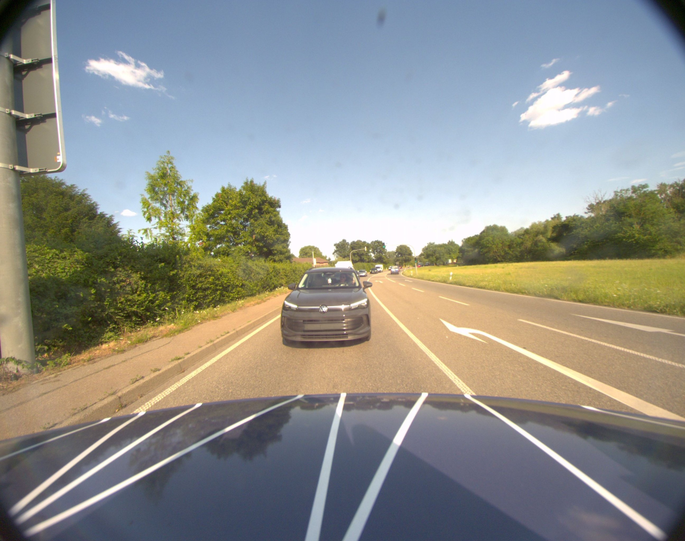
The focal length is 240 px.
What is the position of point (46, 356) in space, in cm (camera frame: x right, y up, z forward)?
(-536, -150, 433)

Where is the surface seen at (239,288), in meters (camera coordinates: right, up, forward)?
(-5.20, -0.75, 11.91)

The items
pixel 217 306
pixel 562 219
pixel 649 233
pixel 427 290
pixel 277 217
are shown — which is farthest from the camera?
pixel 562 219

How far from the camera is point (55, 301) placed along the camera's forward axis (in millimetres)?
4429

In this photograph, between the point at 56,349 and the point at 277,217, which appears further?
the point at 277,217

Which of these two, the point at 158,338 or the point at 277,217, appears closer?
the point at 158,338

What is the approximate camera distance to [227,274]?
10.3 metres

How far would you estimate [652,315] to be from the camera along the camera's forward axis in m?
6.87

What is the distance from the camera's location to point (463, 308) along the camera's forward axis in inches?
365

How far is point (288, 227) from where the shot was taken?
108 feet

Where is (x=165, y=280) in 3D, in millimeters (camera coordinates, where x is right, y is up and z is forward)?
(-5127, -220, 6911)

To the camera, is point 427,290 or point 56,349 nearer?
point 56,349

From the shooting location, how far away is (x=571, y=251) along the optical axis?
6581 cm

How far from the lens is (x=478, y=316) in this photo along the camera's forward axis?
788 cm

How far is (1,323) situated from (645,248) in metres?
67.0

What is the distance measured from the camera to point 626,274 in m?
16.1

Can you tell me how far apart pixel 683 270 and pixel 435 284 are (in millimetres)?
15233

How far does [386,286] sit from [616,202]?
60.8 meters

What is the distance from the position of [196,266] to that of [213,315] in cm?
178

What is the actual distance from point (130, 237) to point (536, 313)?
1849cm

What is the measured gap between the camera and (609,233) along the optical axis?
47.3 meters

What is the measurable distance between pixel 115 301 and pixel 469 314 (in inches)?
391

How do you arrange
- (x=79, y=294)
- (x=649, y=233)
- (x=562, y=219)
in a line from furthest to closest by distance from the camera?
(x=562, y=219), (x=649, y=233), (x=79, y=294)
